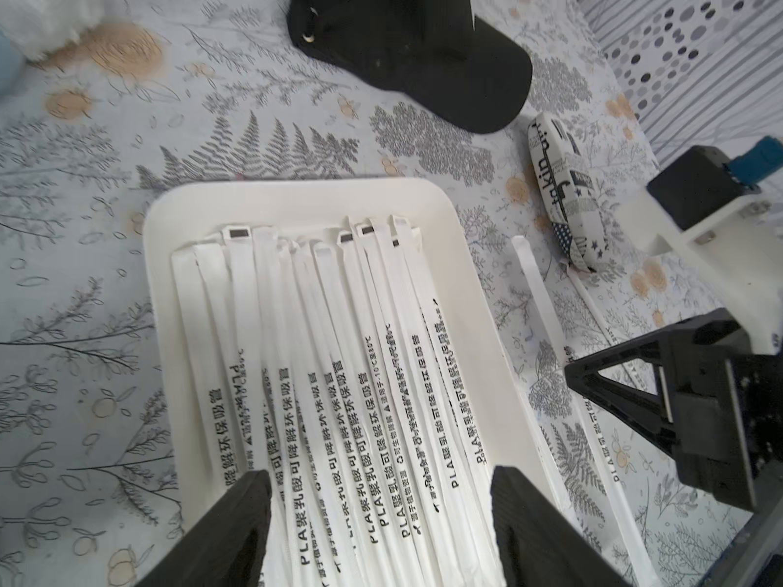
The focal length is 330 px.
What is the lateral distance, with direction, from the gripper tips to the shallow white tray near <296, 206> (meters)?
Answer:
I'd say 0.049 meters to the left.
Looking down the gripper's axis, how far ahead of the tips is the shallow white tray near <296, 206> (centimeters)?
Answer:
14.6 centimeters more.
